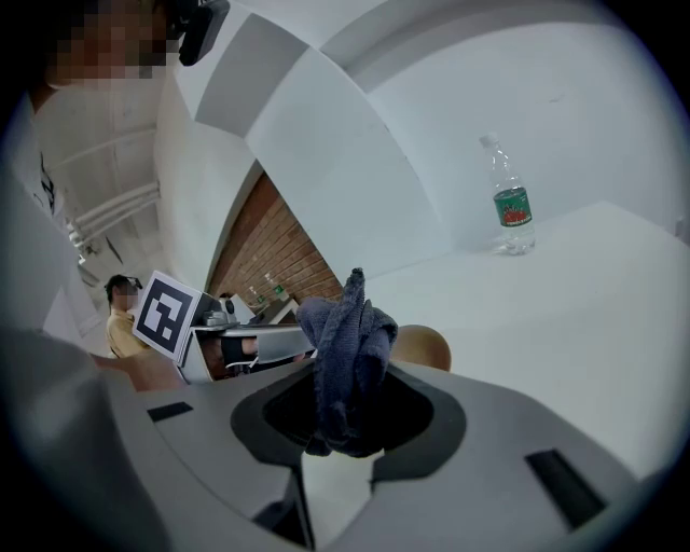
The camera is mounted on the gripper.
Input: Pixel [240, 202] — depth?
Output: 33.9 in
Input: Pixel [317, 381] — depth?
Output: 2.9 in
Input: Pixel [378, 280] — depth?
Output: 20.6 in
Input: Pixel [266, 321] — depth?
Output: 41.6 in
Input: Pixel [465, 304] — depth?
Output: 9.6 in
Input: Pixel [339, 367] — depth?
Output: 2.9 in
